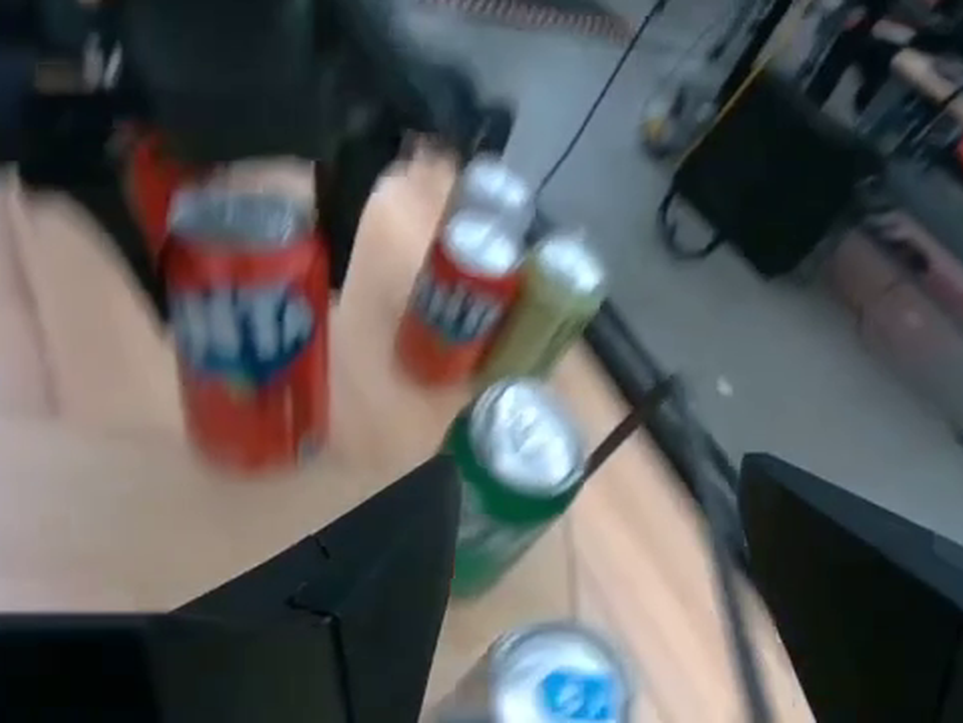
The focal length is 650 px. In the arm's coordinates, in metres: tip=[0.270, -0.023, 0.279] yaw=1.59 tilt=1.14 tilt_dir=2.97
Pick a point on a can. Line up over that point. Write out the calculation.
Can: pixel (245, 264)
Going straight down, the gripper lands: below the picture
Offset right in the picture ≈ -0.093 m
Offset up in the picture ≈ 0.137 m
Picture right, in the arm's axes = (cos(yaw), sin(yaw)) = (cos(1.59), sin(1.59)) = (-0.019, 1.000)
Picture up, in the arm's axes = (-sin(yaw), cos(yaw)) = (-1.000, -0.019)
Move = offset right × picture right + offset up × picture up = -0.093 × (-0.019, 1.000) + 0.137 × (-1.000, -0.019) = (-0.135, -0.096) m
Target = tip + move = (0.270, -0.023) + (-0.135, -0.096) = (0.135, -0.119) m
Distance to move = √((-0.135)² + (-0.096)²) = 0.166 m
Already lined up (within 0.02 m)? 0.166 ≥ 0.02, so no
